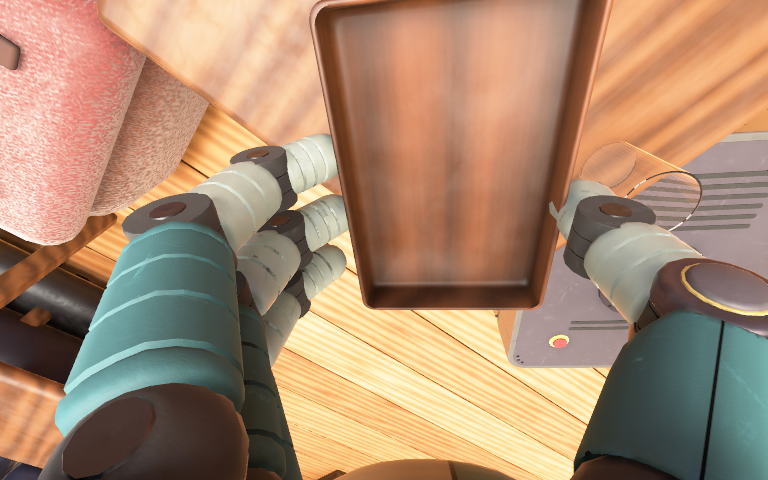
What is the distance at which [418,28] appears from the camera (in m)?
0.16

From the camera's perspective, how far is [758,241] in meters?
0.66

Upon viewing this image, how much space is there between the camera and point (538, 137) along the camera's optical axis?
0.18 meters

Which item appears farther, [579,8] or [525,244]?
[525,244]

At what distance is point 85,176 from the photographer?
21.01 inches

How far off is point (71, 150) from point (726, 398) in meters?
0.70

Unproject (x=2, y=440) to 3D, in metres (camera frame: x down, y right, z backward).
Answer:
(0.483, -0.919, -0.802)

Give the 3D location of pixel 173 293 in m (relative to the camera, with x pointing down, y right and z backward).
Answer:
(0.013, -0.049, -0.078)

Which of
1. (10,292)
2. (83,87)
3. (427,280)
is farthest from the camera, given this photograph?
(10,292)

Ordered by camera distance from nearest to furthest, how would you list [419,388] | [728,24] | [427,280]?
[427,280] < [728,24] < [419,388]

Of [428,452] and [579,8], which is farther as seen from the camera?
[428,452]

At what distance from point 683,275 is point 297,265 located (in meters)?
0.16

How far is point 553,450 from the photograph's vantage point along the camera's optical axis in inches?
69.22

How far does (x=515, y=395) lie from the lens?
1484mm

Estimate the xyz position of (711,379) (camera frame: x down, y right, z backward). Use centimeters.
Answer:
(3.4, 8.1, -8.2)

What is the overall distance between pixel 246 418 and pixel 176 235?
0.06m

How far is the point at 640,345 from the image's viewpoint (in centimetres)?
10.0

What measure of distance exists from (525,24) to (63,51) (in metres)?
0.54

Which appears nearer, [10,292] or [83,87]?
[83,87]

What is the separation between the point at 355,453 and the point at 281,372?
2.647ft

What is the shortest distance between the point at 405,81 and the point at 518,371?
147.3 centimetres

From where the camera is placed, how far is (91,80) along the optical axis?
0.43 metres

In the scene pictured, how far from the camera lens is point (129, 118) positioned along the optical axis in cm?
55.9
